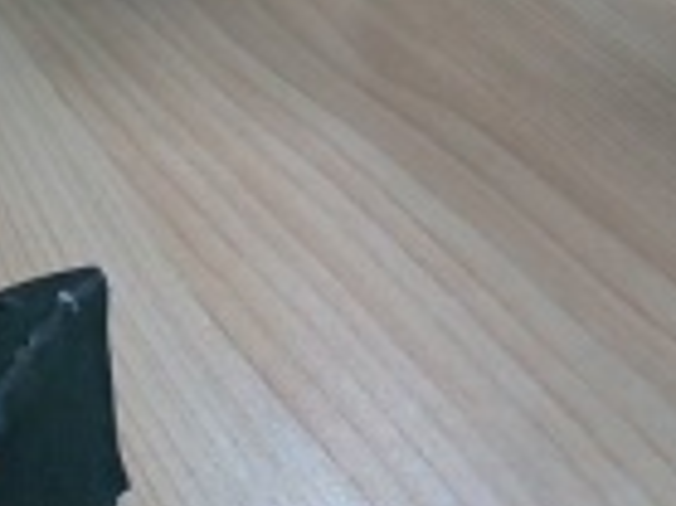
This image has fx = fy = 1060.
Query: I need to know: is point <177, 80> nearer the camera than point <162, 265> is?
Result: no
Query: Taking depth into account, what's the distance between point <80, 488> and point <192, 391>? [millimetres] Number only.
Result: 86
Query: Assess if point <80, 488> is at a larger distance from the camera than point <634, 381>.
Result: no
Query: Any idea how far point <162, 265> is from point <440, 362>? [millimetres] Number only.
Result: 56
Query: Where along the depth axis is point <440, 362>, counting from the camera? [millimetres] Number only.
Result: 179
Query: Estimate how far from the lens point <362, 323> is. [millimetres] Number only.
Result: 186
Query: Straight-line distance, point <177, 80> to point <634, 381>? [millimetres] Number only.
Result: 130
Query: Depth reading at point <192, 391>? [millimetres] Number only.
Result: 175
